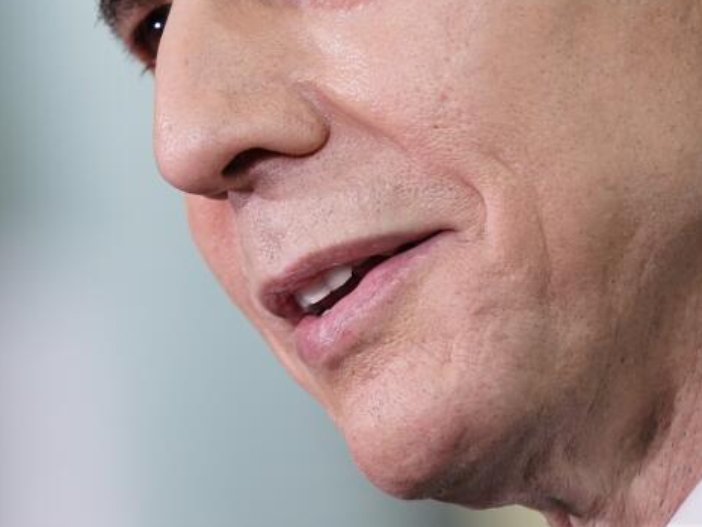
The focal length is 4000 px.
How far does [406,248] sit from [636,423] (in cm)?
20

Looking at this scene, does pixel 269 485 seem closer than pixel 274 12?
No

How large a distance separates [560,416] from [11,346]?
3.84 meters

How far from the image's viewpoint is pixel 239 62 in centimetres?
265

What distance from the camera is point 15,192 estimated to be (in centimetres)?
645

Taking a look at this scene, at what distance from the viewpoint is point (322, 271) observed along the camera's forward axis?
8.75 feet

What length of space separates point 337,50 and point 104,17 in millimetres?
469

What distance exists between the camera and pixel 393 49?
2.55 m

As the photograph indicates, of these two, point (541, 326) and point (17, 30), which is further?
point (17, 30)

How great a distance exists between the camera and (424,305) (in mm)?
2584

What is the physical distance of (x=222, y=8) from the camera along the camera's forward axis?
269 centimetres

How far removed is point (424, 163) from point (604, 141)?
0.38 ft

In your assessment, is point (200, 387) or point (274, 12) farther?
point (200, 387)

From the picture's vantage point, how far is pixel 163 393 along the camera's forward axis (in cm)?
639

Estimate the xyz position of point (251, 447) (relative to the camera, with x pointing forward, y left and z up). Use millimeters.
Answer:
(6421, 160, -295)

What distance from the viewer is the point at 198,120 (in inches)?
104

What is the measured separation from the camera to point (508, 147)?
8.28ft

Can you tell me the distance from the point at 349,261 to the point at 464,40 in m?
0.19

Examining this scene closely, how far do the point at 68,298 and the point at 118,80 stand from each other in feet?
1.19

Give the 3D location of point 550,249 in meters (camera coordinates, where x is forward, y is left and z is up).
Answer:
(2.54, -0.13, 0.01)

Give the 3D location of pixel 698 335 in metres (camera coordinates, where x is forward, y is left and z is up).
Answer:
(2.65, -0.23, -0.05)
